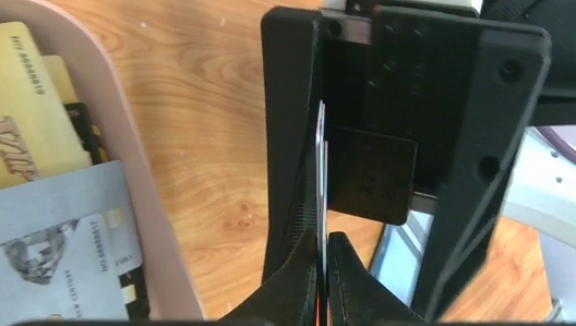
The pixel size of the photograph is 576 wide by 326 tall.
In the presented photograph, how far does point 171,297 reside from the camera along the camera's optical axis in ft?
0.77

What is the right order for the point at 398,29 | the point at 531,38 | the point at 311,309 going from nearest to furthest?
the point at 311,309, the point at 531,38, the point at 398,29

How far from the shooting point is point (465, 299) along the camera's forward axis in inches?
21.40

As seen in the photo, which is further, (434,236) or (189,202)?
(189,202)

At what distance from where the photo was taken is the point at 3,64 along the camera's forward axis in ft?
0.65

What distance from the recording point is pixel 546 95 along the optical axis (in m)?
0.23

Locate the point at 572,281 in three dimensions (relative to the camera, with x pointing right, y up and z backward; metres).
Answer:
(0.543, -0.227, -0.846)

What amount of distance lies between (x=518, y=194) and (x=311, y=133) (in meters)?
0.18

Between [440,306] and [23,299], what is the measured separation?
16.5 cm

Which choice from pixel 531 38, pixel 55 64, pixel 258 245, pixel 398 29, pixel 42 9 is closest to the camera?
pixel 531 38

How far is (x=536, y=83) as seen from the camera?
14.1 cm

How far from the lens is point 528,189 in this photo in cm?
28.4

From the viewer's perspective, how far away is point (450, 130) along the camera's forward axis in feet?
0.57

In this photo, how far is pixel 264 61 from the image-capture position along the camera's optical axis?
0.569 feet

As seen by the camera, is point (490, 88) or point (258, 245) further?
point (258, 245)

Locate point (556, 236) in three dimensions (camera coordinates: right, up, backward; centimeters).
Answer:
(18.3, -5.0, -30.4)

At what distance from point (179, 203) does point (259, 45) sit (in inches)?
5.53

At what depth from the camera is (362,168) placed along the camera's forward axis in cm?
19.9

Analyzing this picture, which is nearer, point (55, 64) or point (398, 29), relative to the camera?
point (398, 29)

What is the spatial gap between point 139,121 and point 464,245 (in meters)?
0.19

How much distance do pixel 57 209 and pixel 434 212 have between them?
155 mm

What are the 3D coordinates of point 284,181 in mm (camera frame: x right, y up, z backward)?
(-1, -7, -174)

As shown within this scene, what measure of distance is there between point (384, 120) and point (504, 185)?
0.169 feet
